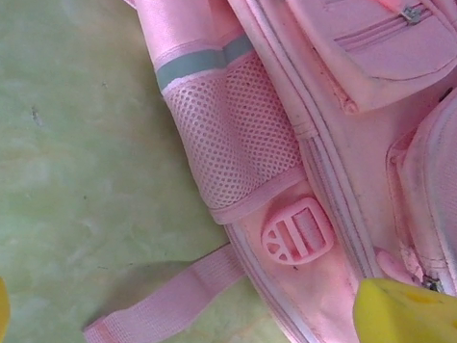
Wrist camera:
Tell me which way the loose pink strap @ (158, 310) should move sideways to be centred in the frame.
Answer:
right
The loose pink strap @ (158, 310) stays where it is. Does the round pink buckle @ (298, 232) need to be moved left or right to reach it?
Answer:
left
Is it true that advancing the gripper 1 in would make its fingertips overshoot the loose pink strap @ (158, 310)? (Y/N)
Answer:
N
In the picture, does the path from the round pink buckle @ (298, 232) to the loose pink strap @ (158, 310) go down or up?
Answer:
down
